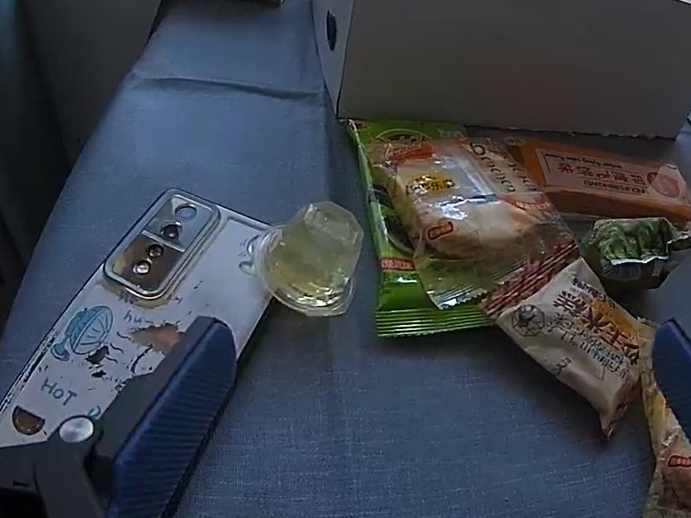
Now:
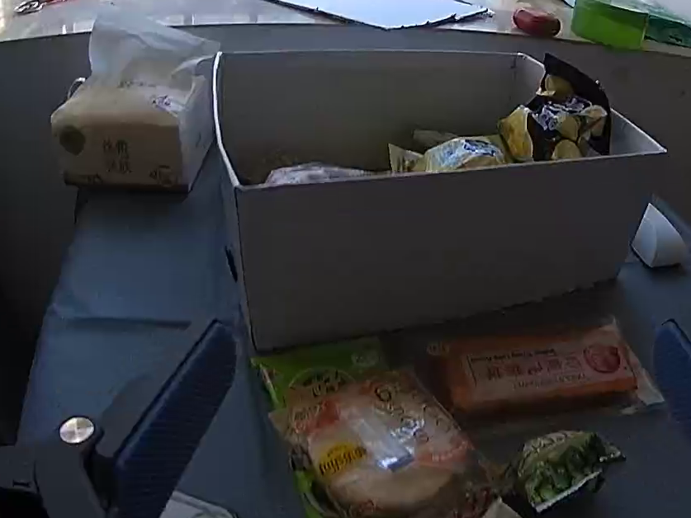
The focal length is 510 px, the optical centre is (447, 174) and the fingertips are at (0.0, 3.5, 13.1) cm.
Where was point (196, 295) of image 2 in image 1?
[281, 74]
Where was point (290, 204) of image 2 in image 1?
out of view
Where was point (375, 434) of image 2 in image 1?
[462, 175]
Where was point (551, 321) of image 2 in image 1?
[617, 148]
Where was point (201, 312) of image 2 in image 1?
[284, 85]
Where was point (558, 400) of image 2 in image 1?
[622, 206]
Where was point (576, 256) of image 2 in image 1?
[643, 102]
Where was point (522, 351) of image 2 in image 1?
[592, 160]
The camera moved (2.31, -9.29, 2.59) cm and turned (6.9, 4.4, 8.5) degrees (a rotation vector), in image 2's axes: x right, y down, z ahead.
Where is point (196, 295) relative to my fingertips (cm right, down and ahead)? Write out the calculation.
In image 1: (281, 74)
Lens distortion: too large to triangulate
Depth by eye ~ 30.8 cm
Right of the camera ~ -17.0 cm
Down from the camera ~ 8.2 cm
From the fingertips = (right, down, depth) - fingertips = (-17.0, 8.2, 30.8) - (0.0, 3.5, 13.1) = (-17.0, 4.7, 17.7) cm
Would closing now pinch that exact spot? no
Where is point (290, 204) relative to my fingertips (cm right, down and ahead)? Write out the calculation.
In image 1: out of view, so can't triangulate
Depth by eye ~ 23.5 cm
Right of the camera ~ -7.5 cm
Down from the camera ~ 1.4 cm
From the fingertips = (right, down, depth) - fingertips = (-7.5, 1.4, 23.5) - (0.0, 3.5, 13.1) = (-7.5, -2.1, 10.4) cm
Would closing now pinch that exact spot? no
